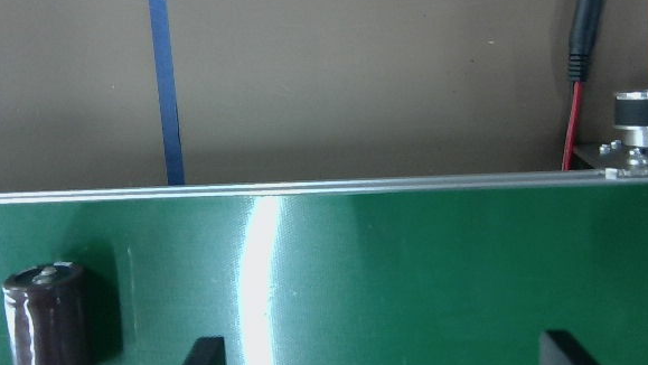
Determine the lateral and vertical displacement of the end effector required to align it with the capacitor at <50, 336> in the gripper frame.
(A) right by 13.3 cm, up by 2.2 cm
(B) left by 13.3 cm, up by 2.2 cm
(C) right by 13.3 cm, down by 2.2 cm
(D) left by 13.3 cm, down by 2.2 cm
(D) left by 13.3 cm, down by 2.2 cm
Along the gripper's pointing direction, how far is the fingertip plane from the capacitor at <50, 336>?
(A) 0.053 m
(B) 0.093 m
(A) 0.053 m
